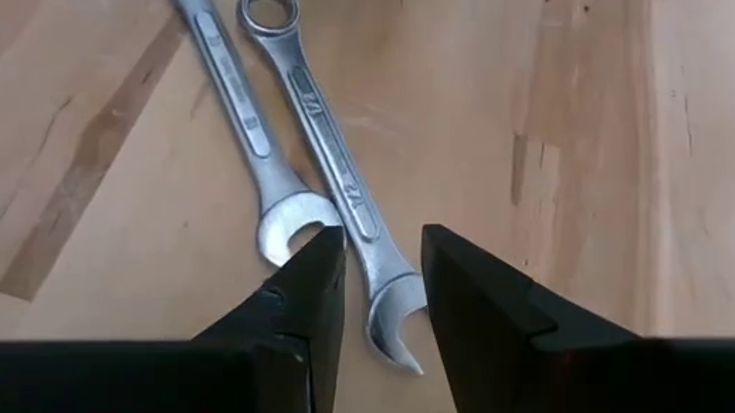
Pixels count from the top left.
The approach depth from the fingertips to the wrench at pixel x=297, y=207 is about 0.9 in.
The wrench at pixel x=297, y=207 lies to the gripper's left.
